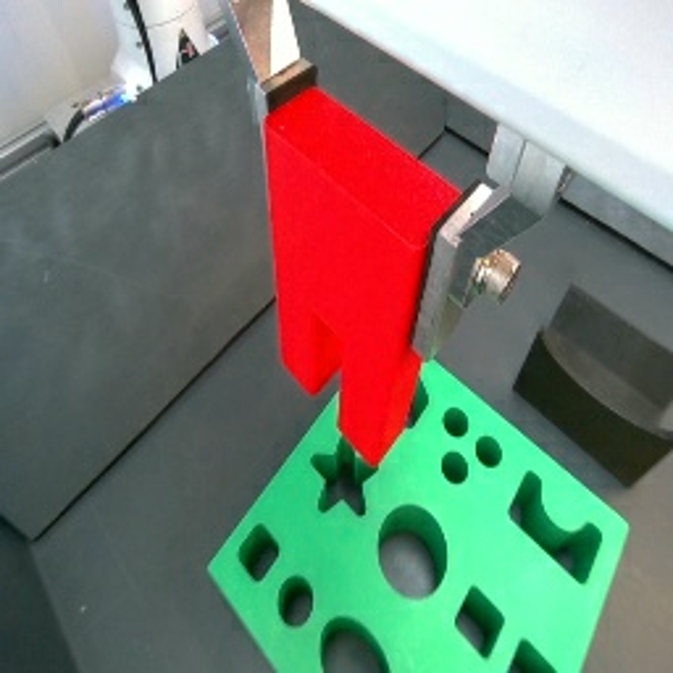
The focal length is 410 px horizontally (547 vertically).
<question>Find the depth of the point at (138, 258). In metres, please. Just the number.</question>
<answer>0.407</answer>
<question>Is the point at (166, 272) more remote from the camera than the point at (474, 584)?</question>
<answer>yes</answer>
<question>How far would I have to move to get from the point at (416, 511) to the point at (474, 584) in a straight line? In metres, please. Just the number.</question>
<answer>0.058</answer>
